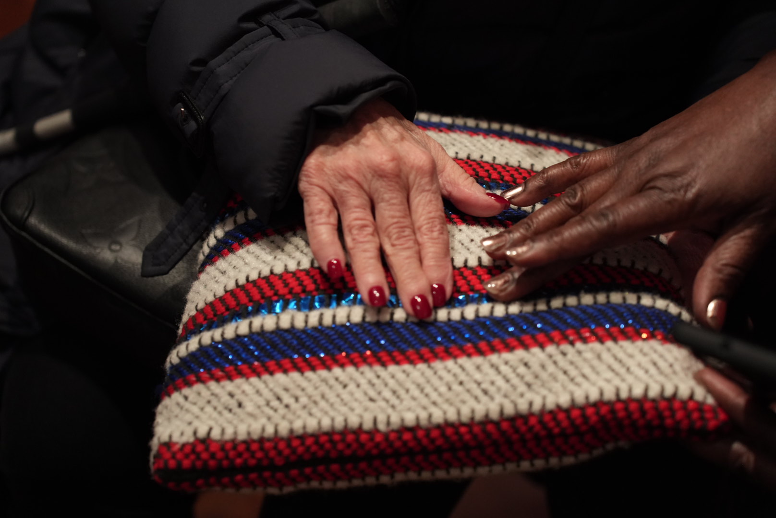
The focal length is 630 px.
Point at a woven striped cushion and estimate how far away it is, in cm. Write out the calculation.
Position in the image: (408, 374)
Edges: (163, 385), (687, 319)
Size in the image = √((687 − 163)² + (385 − 319)²) = 528 px
True size ≈ 34.0 cm
Depth = focal length × true size / size in the image = 630 × 34.0 / 528 = 40.6 cm
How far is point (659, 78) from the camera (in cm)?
57.6
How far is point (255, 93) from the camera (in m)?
0.432
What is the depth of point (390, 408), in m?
0.391
